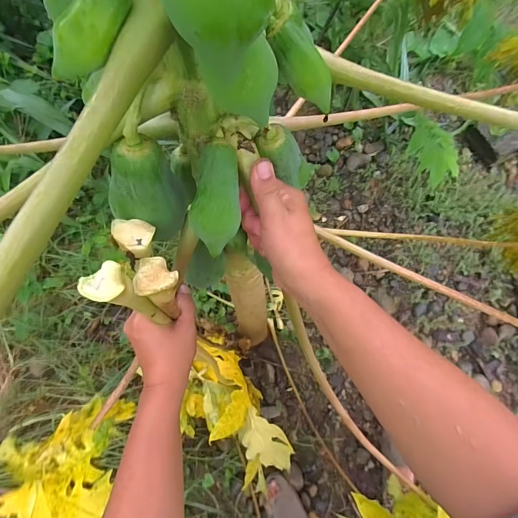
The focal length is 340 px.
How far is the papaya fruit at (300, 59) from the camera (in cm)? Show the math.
Opposite edges: (282, 25), (326, 115)
Physical size: about 6.7 cm
Size in pixels = sqrt((326 - 282)^2 + (115 - 25)^2) = 100 px
Depth = focal length * physical size / size in pixels = 340 * 6.7 / 100 = 22.8 cm
